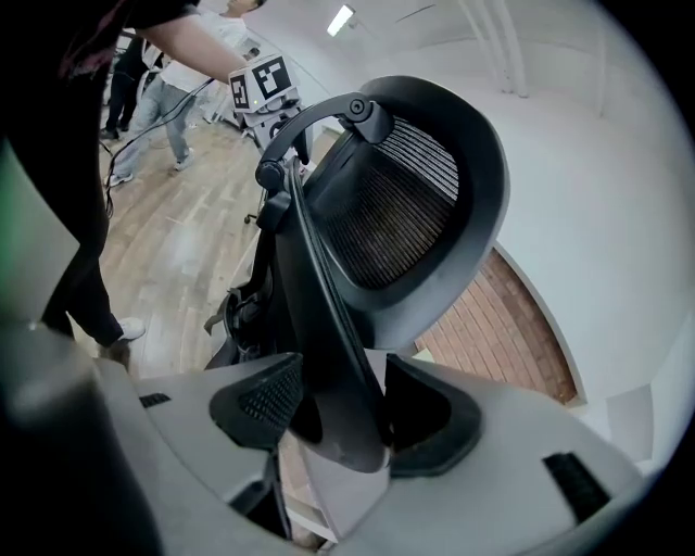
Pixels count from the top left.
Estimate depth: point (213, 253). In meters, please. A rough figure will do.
about 1.05m
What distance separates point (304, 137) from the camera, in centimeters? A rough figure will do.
about 25cm
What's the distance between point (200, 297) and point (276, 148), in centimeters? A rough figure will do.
about 108cm
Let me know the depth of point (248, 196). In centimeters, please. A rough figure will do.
about 174cm
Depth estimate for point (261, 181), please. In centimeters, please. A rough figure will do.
about 22cm
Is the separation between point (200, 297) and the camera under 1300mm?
yep
